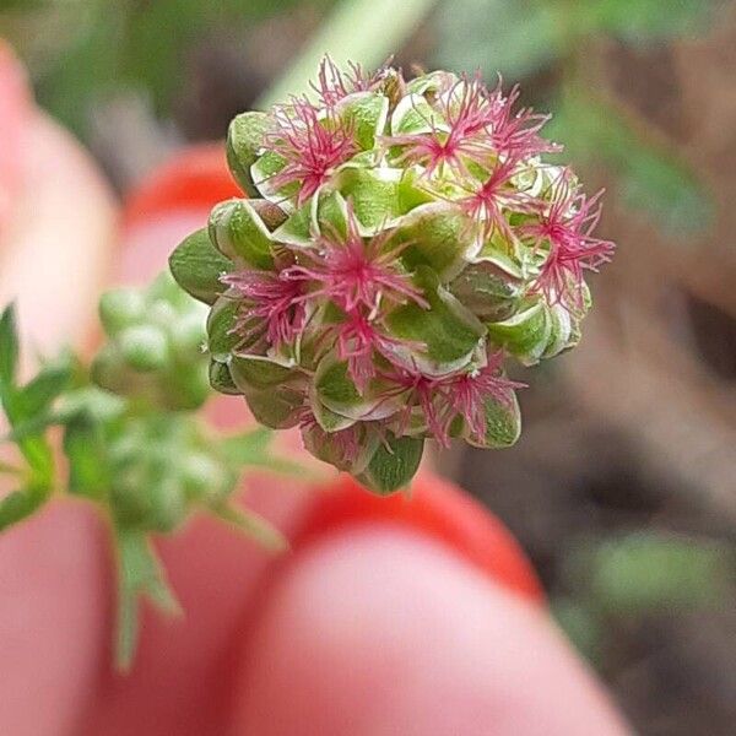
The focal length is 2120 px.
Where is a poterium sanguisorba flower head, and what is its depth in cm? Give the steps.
Position in the image: (393, 265)
Edges: (260, 420), (525, 111)
Size in the image = sqrt((525 - 260)^2 + (420 - 111)^2) = 407 px
Actual size: about 1.2 cm
Depth = focal length * actual size / size in the image = 2120 * 1.2 / 407 = 6.3 cm
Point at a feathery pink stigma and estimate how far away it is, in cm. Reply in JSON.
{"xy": [356, 270], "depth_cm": 6.1}
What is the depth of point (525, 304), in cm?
6.3
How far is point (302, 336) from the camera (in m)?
0.062
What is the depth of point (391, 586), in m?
0.091
